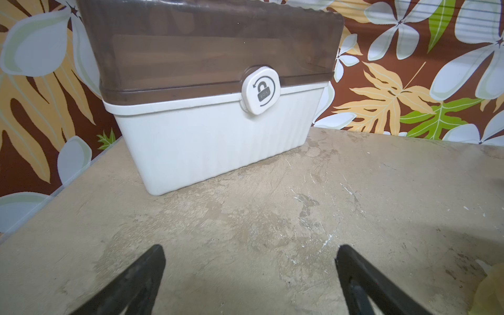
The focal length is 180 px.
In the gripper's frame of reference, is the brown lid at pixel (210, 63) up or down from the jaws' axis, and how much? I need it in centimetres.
8.5 up

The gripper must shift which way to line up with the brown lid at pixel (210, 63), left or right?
left

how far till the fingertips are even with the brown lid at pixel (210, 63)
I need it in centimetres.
14.2

